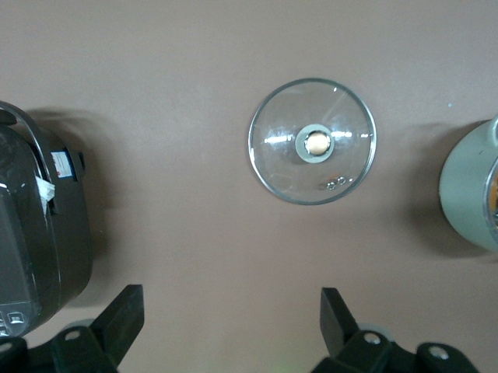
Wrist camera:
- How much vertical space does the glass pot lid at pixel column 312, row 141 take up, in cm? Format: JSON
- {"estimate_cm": 4.6}
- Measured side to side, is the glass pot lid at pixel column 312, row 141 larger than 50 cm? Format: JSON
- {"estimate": false}
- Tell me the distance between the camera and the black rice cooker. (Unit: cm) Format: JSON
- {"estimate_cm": 45.9}
